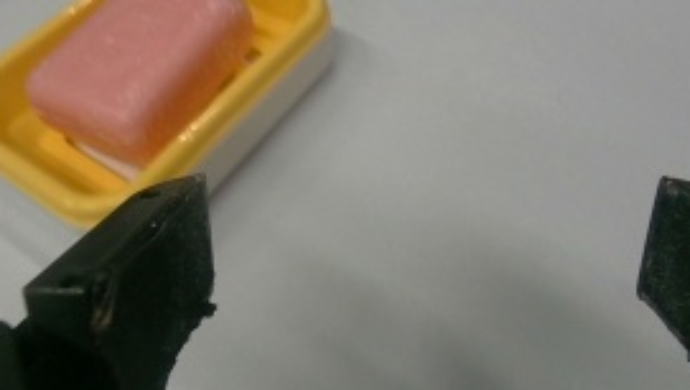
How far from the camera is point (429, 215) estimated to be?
0.21 meters

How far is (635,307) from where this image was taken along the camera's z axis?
18.4 centimetres

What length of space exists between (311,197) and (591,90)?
131 mm

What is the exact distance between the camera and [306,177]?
21.9 centimetres

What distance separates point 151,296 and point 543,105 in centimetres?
19.9

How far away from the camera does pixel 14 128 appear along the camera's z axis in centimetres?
21.2

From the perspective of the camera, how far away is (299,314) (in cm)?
19.0

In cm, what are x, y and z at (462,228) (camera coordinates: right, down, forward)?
(4.3, 1.2, 20.4)

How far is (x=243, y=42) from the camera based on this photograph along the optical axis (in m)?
0.22

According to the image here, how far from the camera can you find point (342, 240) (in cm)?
20.4

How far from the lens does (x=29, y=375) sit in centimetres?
6.4

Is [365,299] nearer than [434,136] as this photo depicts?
Yes

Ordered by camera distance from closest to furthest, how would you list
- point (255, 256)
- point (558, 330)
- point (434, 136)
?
point (558, 330) → point (255, 256) → point (434, 136)

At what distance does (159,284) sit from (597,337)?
0.503ft

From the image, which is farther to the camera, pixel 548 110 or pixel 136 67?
pixel 548 110

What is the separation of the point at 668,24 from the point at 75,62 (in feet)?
0.85

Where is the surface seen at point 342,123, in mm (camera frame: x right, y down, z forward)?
(-1, -30, 233)

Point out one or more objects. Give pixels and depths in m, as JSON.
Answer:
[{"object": "dish", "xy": [138, 80], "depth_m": 0.194}]
